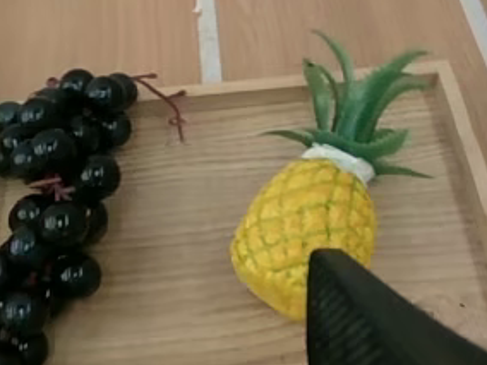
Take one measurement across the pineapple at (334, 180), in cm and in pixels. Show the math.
Physical size ≈ 12.1 cm
Endpoints: (276, 309), (389, 61)
Size in the image = √((389 − 276)² + (309 − 61)²) = 273 px
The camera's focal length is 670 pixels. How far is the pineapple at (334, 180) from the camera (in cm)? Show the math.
Depth = focal length × physical size / size in the image = 670 × 12.1 / 273 = 29.7 cm
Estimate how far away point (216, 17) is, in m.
0.43
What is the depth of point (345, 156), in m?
0.29
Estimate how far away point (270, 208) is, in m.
0.27
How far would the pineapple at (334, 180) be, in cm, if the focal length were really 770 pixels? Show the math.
Depth = focal length × physical size / size in the image = 770 × 12.1 / 273 = 34.1 cm
